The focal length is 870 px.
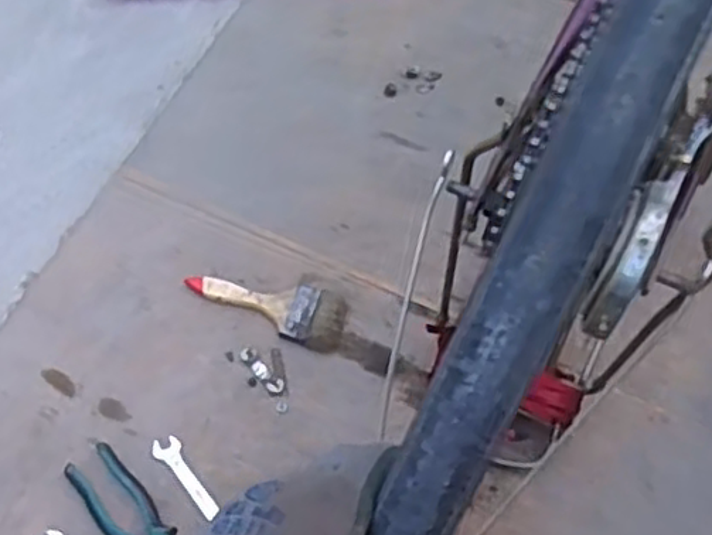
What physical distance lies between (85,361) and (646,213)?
0.611 meters

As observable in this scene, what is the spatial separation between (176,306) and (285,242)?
0.522 feet

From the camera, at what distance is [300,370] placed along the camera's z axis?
3.114ft

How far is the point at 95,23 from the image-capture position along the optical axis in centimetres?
123.3

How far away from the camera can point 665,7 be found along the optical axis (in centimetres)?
29.6

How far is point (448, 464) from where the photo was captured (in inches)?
12.67

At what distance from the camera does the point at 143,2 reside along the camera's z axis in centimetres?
127.5

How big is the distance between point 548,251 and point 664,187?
0.308 metres

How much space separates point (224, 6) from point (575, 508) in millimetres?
843

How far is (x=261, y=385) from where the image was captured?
936 millimetres

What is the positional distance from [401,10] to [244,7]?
229 mm

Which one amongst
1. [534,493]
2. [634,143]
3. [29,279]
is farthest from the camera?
[29,279]

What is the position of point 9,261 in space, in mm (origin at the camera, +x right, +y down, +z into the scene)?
(-416, -8, 1008)

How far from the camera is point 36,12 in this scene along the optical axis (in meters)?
1.228

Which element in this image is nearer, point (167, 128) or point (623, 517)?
point (623, 517)

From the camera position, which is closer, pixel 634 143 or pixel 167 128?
pixel 634 143

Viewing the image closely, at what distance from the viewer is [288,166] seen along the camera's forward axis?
1.116 metres

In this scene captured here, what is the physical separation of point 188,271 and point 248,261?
72 mm

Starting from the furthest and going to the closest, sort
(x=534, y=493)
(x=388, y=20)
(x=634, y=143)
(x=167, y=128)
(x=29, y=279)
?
1. (x=388, y=20)
2. (x=167, y=128)
3. (x=29, y=279)
4. (x=534, y=493)
5. (x=634, y=143)

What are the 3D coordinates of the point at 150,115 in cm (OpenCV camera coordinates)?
(-27.7, -20.5, 115.1)

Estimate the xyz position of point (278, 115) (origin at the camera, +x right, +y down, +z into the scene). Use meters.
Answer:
(-0.105, -0.204, 1.162)

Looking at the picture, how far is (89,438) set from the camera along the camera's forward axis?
87.4 cm

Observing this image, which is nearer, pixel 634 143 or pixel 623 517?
pixel 634 143
